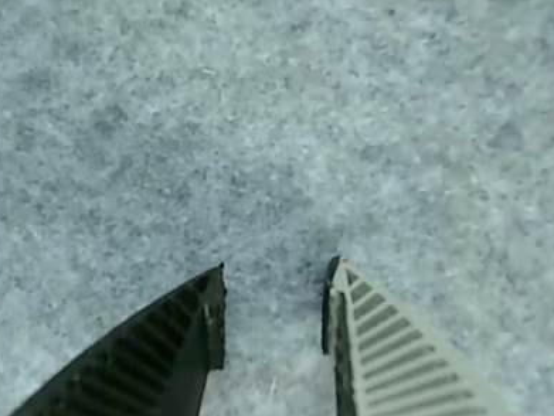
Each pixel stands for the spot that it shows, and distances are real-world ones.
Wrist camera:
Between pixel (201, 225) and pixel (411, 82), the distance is 4.8 cm.
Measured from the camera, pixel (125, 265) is 12.6 cm away.
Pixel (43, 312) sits 12.8 cm from the camera.
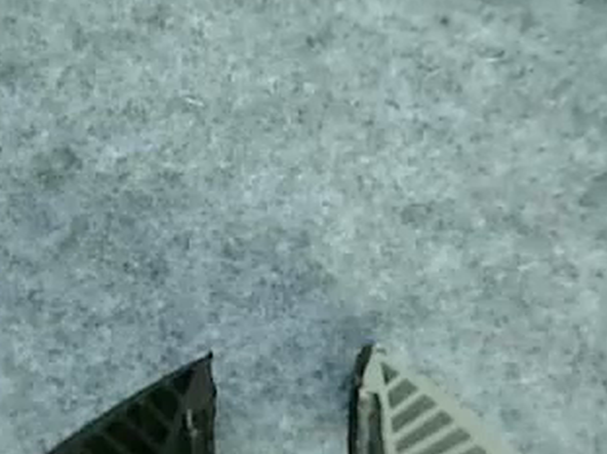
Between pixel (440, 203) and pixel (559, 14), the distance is 2.9 cm.
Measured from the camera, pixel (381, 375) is 11.6 cm away.
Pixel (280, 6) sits 12.0 cm from the camera.
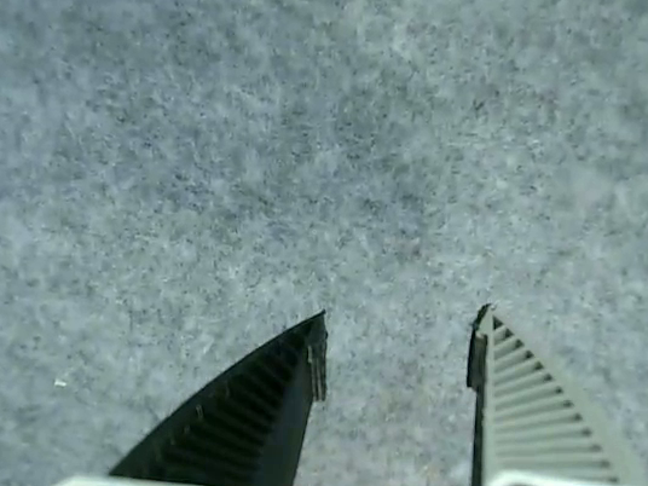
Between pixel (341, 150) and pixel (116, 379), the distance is 8.5 cm.
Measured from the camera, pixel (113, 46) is 13.3 cm away.
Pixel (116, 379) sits 14.7 cm from the camera.
